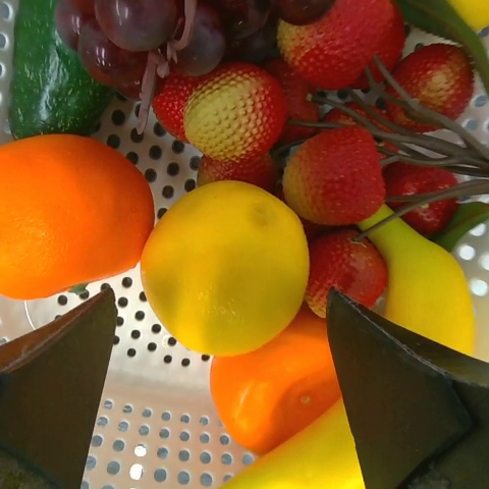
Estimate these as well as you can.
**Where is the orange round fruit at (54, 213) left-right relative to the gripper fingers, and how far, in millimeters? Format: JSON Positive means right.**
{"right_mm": -54}

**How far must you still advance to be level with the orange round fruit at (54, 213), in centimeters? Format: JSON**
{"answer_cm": 1}

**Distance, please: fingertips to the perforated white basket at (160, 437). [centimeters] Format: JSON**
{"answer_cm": 10}

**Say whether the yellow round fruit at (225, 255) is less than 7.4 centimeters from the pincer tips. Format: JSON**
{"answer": true}

